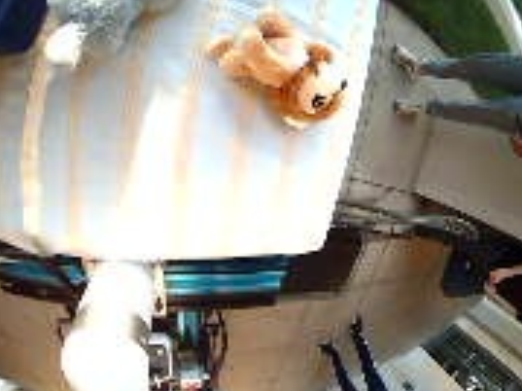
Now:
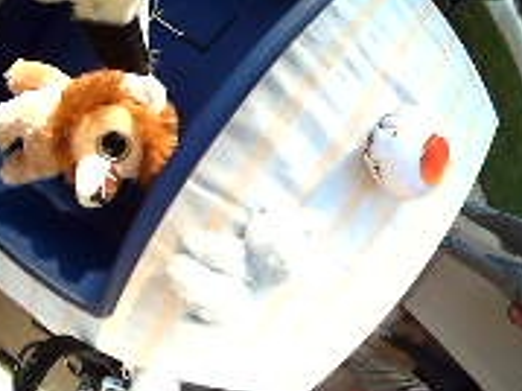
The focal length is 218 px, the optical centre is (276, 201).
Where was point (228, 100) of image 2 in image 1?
moved
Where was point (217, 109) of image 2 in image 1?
moved
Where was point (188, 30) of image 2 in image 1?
out of view
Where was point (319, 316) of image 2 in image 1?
hidden
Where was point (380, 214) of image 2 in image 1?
out of view
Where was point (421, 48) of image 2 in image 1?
out of view
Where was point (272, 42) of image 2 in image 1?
out of view
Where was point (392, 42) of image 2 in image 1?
out of view
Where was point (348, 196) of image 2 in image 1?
out of view
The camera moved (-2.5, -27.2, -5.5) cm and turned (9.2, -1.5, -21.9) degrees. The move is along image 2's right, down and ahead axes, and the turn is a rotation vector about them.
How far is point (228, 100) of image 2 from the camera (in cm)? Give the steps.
In image 1: it moved, so can't triangulate
Estimated depth ≈ 10.6 cm
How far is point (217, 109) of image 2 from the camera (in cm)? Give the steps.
In image 1: it moved, so can't triangulate
Estimated depth ≈ 10.6 cm
